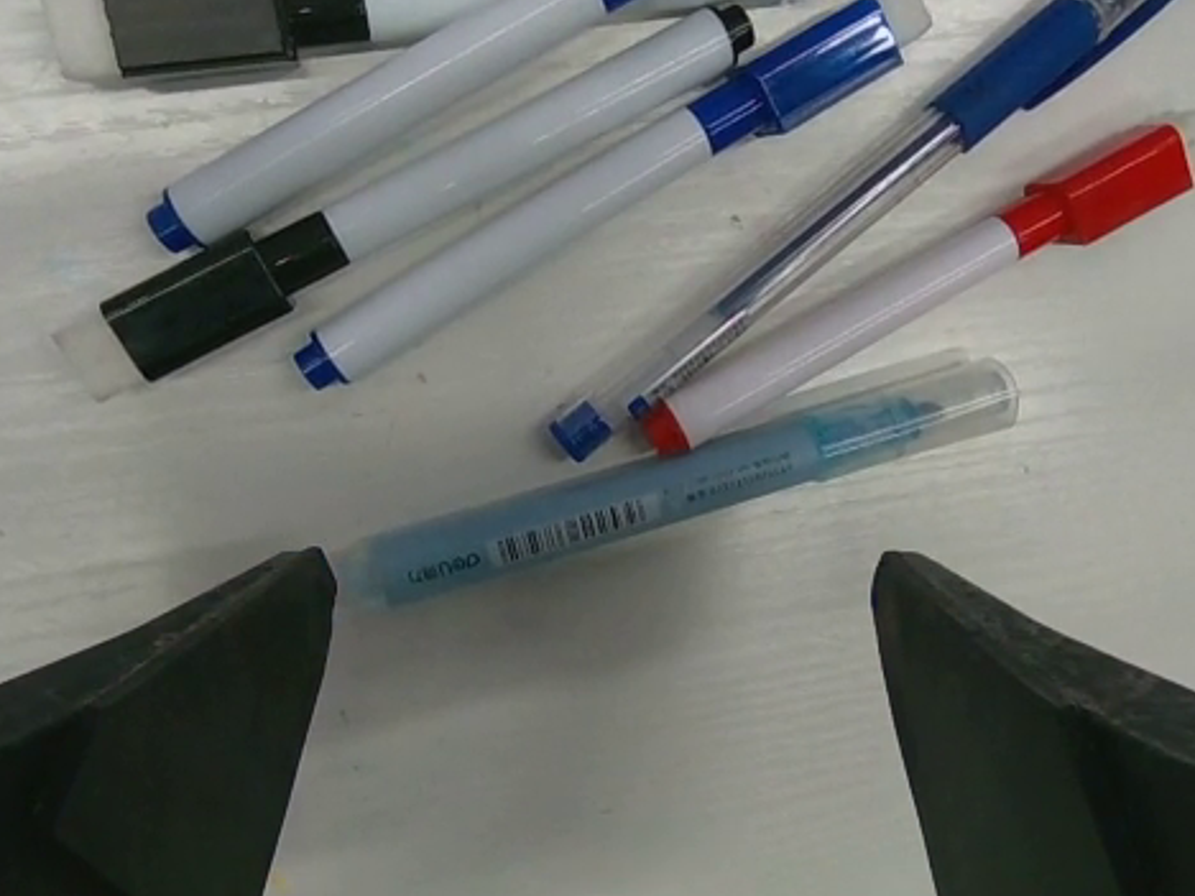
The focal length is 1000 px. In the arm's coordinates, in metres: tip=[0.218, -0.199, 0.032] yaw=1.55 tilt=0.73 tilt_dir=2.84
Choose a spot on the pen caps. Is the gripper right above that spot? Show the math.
Pen caps: at (808, 59)
Where the gripper would land: (581, 544)
Offset right in the picture ≈ 0.034 m
Offset up in the picture ≈ 0.076 m
Picture right, in the arm's axes = (cos(yaw), sin(yaw)) = (cos(1.55), sin(1.55)) = (0.021, 1.000)
Picture up, in the arm's axes = (-sin(yaw), cos(yaw)) = (-1.000, 0.021)
Move = offset right × picture right + offset up × picture up = 0.034 × (0.021, 1.000) + 0.076 × (-1.000, 0.021) = (-0.075, 0.036) m
New position = tip + move = (0.218, -0.199) + (-0.075, 0.036) = (0.143, -0.163) m
Distance to move = √((-0.075)² + 0.036²) = 0.083 m
Lined up (within 0.02 m)? 0.083 ≥ 0.02, so no
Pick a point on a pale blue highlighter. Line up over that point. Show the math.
Pale blue highlighter: at (672, 488)
Where the gripper would land: (581, 544)
Offset right in the picture ≈ 0.015 m
Offset up in the picture ≈ 0.009 m
Picture right, in the arm's axes = (cos(yaw), sin(yaw)) = (cos(1.55), sin(1.55)) = (0.021, 1.000)
Picture up, in the arm's axes = (-sin(yaw), cos(yaw)) = (-1.000, 0.021)
Move = offset right × picture right + offset up × picture up = 0.015 × (0.021, 1.000) + 0.009 × (-1.000, 0.021) = (-0.009, 0.015) m
New position = tip + move = (0.218, -0.199) + (-0.009, 0.015) = (0.209, -0.184) m
Distance to move = √((-0.009)² + 0.015²) = 0.017 m
Already lined up (within 0.02 m)? 0.017 < 0.02, so yes
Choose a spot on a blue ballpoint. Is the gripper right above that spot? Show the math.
Blue ballpoint: at (940, 118)
Where the gripper would land: (581, 544)
Offset right in the picture ≈ 0.062 m
Offset up in the picture ≈ 0.069 m
Picture right, in the arm's axes = (cos(yaw), sin(yaw)) = (cos(1.55), sin(1.55)) = (0.021, 1.000)
Picture up, in the arm's axes = (-sin(yaw), cos(yaw)) = (-1.000, 0.021)
Move = offset right × picture right + offset up × picture up = 0.062 × (0.021, 1.000) + 0.069 × (-1.000, 0.021) = (-0.068, 0.063) m
New position = tip + move = (0.218, -0.199) + (-0.068, 0.063) = (0.150, -0.136) m
Distance to move = √((-0.068)² + 0.063²) = 0.093 m
Lined up (within 0.02 m)? 0.093 ≥ 0.02, so no
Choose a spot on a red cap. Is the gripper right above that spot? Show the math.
Red cap: at (1106, 187)
Where the gripper would land: (581, 544)
Offset right in the picture ≈ 0.090 m
Offset up in the picture ≈ 0.058 m
Picture right, in the arm's axes = (cos(yaw), sin(yaw)) = (cos(1.55), sin(1.55)) = (0.021, 1.000)
Picture up, in the arm's axes = (-sin(yaw), cos(yaw)) = (-1.000, 0.021)
Move = offset right × picture right + offset up × picture up = 0.090 × (0.021, 1.000) + 0.058 × (-1.000, 0.021) = (-0.056, 0.091) m
New position = tip + move = (0.218, -0.199) + (-0.056, 0.091) = (0.162, -0.108) m
Distance to move = √((-0.056)² + 0.091²) = 0.107 m
Lined up (within 0.02 m)? 0.107 ≥ 0.02, so no
